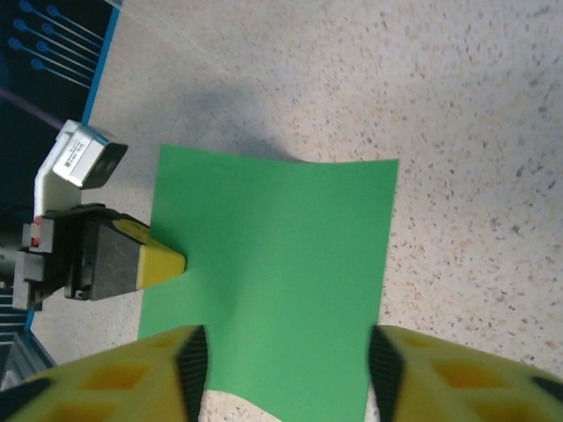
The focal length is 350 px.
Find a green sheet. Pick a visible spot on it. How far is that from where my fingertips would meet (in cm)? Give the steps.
Where the fingertips would meet: pixel (287, 342), depth ~ 9.3 cm
Green sheet: pixel (282, 241), depth ~ 27.2 cm
Ahead = object depth - fingertip depth = 27.2 - 9.3 = 17.9 cm
Right of the fingertips ~ -0.1 cm
Down from the fingertips ~ -1.4 cm
Total distance = sqrt(ahead**2 + right**2 + down**2) = sqrt(17.9**2 + (-0.1)**2 + (-1.4)**2) = 18.0 cm
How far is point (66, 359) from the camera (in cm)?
50.6
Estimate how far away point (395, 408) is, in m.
0.07
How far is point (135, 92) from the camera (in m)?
0.55
